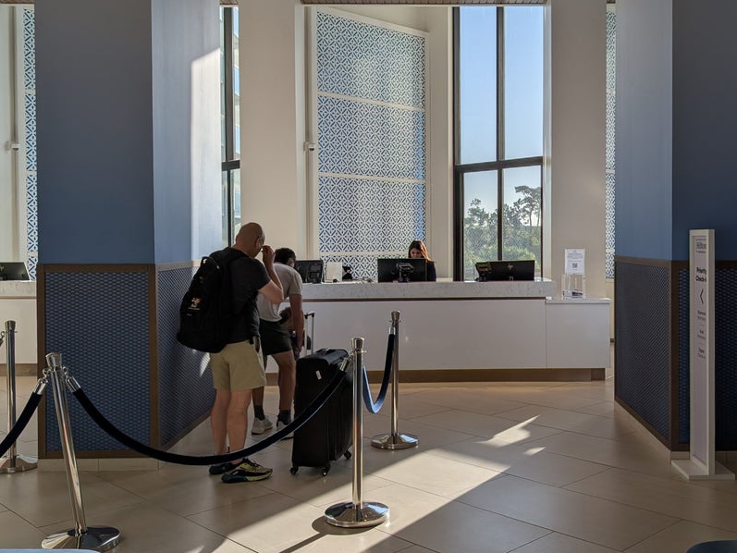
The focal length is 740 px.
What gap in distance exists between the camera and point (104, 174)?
5.01 m

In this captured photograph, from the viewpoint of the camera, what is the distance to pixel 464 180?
1318 centimetres

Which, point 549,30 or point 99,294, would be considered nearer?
point 99,294

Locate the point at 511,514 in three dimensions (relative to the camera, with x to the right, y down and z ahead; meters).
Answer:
(0.77, 1.28, 3.95)

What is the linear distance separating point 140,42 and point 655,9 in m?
3.58

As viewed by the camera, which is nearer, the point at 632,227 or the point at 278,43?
the point at 632,227

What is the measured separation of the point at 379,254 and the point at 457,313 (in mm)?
4751

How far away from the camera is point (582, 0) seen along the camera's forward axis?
33.3 feet

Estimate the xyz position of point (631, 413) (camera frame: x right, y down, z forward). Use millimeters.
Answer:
(2165, 1135, 5955)

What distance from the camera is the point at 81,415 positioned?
5.08 meters

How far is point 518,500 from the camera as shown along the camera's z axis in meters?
4.17

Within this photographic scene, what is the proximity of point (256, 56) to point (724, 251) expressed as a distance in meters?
7.54

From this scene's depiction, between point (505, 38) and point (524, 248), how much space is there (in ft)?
12.1

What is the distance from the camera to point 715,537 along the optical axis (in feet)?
11.4

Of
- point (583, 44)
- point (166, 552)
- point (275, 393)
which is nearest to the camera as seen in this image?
point (166, 552)

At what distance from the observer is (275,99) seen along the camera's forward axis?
10530 mm

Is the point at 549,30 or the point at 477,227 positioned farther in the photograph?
the point at 477,227

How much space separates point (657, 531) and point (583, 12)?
837 cm

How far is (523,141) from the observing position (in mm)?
12396

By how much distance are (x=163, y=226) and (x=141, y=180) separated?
35 centimetres

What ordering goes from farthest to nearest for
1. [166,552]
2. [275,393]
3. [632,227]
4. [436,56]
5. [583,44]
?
1. [436,56]
2. [583,44]
3. [275,393]
4. [632,227]
5. [166,552]

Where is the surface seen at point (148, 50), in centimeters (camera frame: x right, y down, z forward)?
(-141, -146, 494)

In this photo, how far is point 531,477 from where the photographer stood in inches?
181
